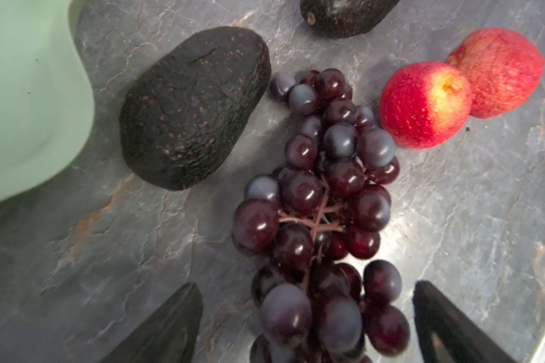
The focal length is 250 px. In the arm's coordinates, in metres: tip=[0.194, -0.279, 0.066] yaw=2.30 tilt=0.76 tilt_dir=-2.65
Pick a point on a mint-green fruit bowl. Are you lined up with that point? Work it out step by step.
Mint-green fruit bowl: at (20, 87)
Where the gripper would land if lowered straight down: (298, 300)
Gap right in the image ≈ -0.143 m
Gap up in the image ≈ 0.095 m
Image right, in the arm's axes = (cos(yaw), sin(yaw)) = (cos(2.30), sin(2.30)) = (-0.666, 0.746)
Image up, in the arm's axes = (-sin(yaw), cos(yaw)) = (-0.746, -0.666)
Move = gap right × image right + gap up × image up = -0.143 × (-0.666, 0.746) + 0.095 × (-0.746, -0.666) = (0.024, -0.170) m
Target = tip + move = (0.194, -0.279) + (0.024, -0.170) = (0.218, -0.449) m
Distance to move = √(0.024² + (-0.170)²) = 0.172 m
Lined up (within 0.02 m)? 0.172 ≥ 0.02, so no
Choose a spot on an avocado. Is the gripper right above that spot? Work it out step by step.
Avocado: at (189, 103)
Where the gripper would land if lowered straight down: (298, 300)
Gap right in the image ≈ -0.047 m
Gap up in the image ≈ 0.075 m
Image right, in the arm's axes = (cos(yaw), sin(yaw)) = (cos(2.30), sin(2.30)) = (-0.666, 0.746)
Image up, in the arm's axes = (-sin(yaw), cos(yaw)) = (-0.746, -0.666)
Move = gap right × image right + gap up × image up = -0.047 × (-0.666, 0.746) + 0.075 × (-0.746, -0.666) = (-0.025, -0.085) m
Target = tip + move = (0.194, -0.279) + (-0.025, -0.085) = (0.169, -0.364) m
Distance to move = √((-0.025)² + (-0.085)²) = 0.089 m
Lined up (within 0.02 m)? 0.089 ≥ 0.02, so no
